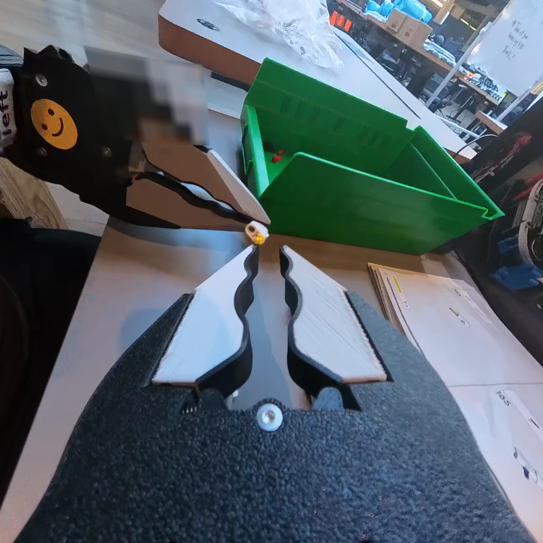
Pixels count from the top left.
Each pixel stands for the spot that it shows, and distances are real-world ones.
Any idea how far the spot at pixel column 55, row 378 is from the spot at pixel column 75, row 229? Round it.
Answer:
roughly 1.02 metres
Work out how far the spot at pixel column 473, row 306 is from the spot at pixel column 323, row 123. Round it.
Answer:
My estimate is 0.34 metres.
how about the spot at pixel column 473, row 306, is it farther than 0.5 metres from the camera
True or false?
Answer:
False
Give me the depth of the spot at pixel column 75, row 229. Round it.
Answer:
It's roughly 0.90 metres from the lens.
